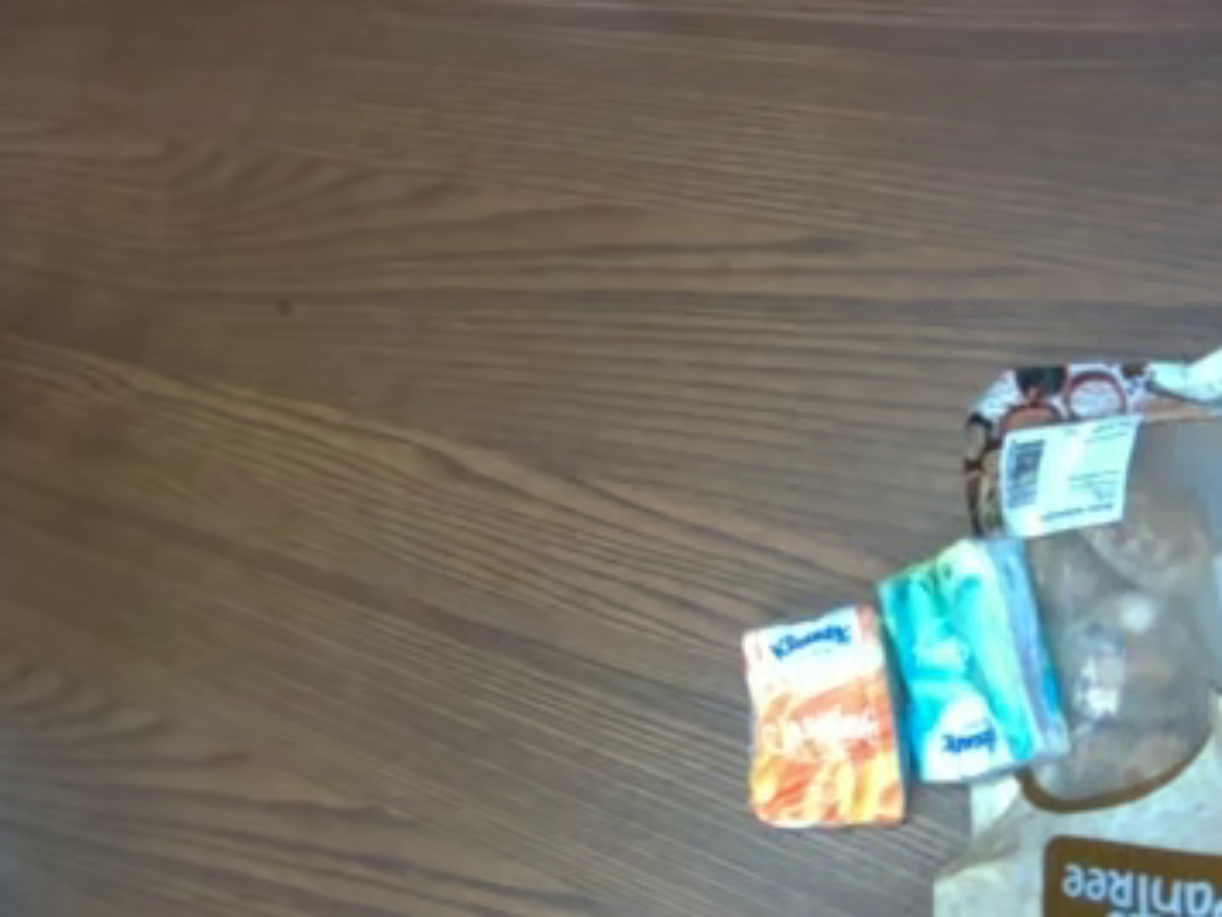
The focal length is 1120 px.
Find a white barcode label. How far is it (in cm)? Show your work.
Pixel: (1069, 458)
Edges: (1002, 486), (1128, 469)
Apparent size = sqrt((1128 - 1002)^2 + (486 - 469)^2) = 127 px
Physical size ≈ 4.3 cm
Depth = focal length * physical size / apparent size = 1120 * 4.3 / 127 = 37.9 cm
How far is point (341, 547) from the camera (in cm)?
50.8
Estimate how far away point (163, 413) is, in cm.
55.9
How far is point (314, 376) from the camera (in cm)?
52.9
